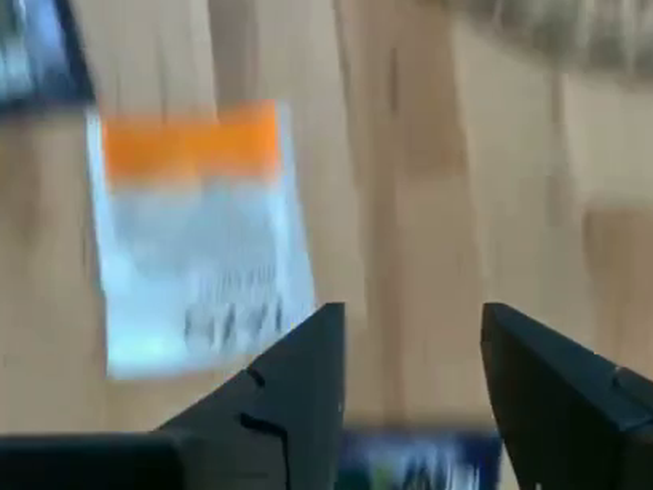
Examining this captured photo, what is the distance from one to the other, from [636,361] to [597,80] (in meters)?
0.110

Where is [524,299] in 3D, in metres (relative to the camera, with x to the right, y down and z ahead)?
(0.073, 0.020, 0.185)

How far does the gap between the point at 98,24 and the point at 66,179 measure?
52 millimetres

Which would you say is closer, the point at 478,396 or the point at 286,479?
the point at 286,479

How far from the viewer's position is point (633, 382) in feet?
0.223

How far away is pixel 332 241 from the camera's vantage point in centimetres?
17.8

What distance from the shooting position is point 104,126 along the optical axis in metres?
0.170

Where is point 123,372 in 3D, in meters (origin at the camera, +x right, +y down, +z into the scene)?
(-0.062, 0.039, 0.166)

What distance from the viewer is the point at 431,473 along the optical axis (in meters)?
0.174

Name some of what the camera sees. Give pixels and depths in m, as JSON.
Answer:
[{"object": "orange-and-white sachet", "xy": [198, 233], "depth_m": 0.170}]

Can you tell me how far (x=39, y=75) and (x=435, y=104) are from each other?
0.130 metres

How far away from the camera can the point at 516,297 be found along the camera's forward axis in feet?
0.606

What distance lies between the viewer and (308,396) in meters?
0.069

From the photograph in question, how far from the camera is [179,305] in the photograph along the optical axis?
0.168 m

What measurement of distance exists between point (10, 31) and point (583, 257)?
0.209 m

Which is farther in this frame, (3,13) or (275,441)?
(3,13)

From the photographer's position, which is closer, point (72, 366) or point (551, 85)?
point (72, 366)

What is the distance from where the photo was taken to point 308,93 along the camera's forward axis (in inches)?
7.07
